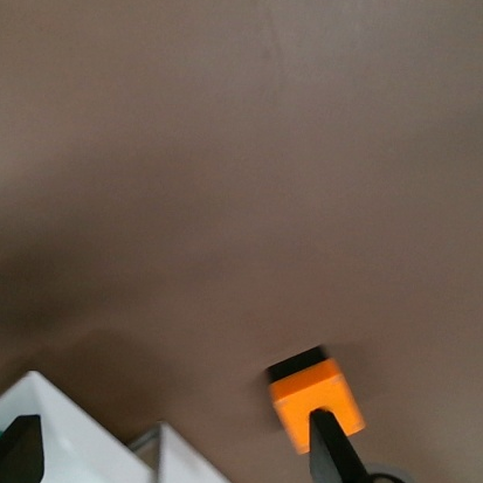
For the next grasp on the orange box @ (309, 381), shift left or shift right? right
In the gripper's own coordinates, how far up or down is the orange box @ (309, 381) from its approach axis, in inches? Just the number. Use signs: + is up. -4.2
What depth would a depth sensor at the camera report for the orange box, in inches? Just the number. 18.6
